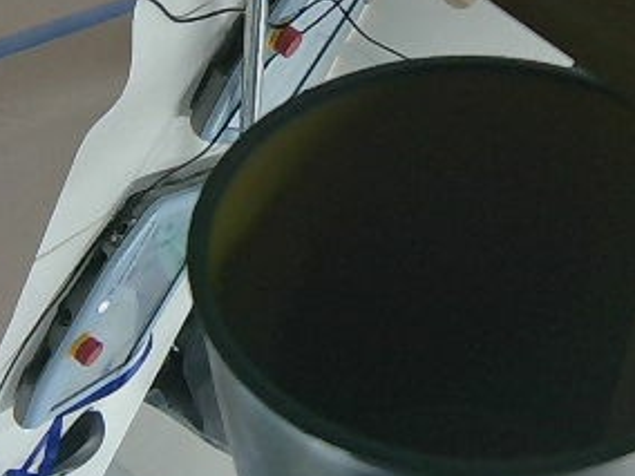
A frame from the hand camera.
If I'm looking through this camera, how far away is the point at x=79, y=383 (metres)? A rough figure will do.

Around 1.17 metres.

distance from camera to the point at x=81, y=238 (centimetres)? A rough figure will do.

Around 99 centimetres.

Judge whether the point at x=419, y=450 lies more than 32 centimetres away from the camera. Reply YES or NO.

NO.

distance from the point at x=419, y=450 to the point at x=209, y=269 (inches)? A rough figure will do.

Around 3 inches.

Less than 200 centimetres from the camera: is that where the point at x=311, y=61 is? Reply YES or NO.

YES.

